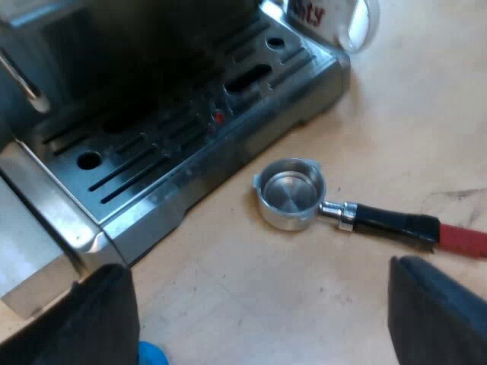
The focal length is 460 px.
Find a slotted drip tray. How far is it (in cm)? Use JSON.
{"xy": [110, 151], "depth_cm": 37.9}
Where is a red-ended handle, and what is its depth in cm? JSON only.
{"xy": [462, 241], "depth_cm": 38.9}
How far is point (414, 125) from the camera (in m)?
0.49
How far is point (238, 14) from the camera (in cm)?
48.1
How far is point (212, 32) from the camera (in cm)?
46.7
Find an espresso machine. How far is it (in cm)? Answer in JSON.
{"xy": [135, 103], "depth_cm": 41.0}
